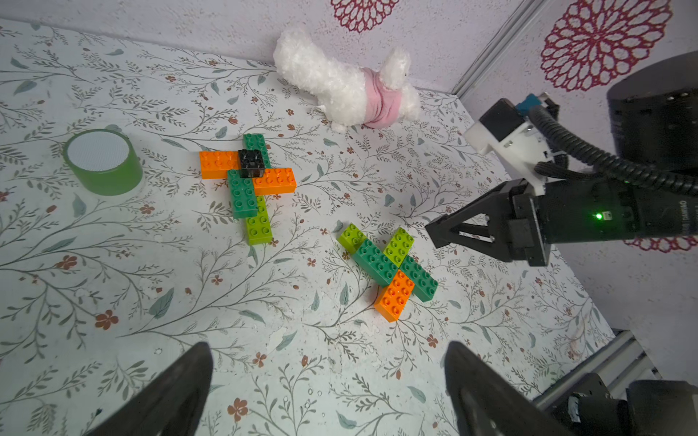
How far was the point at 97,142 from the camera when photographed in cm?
27.6

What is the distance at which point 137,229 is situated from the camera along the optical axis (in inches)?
11.94

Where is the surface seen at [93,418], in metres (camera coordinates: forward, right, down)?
(0.220, -0.216, 0.173)

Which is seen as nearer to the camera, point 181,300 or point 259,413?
point 259,413

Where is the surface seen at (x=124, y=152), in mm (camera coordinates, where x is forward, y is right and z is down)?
(282, -239, -69)

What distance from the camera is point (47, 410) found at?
8.39 inches

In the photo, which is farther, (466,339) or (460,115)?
(460,115)

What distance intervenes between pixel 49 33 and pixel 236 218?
0.42 m

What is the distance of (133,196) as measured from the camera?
0.32 metres

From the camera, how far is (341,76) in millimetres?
433

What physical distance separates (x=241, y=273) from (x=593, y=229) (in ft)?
1.20

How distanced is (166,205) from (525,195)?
416mm

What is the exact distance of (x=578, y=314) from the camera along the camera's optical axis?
0.52 meters

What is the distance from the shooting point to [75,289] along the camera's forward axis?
0.26m

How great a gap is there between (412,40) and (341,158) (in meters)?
0.41

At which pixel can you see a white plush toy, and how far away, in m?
[347, 95], 0.449 m

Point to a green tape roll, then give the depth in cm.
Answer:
(102, 162), 26.8 cm

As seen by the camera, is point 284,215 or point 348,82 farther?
point 348,82

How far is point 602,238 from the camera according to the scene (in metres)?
0.21
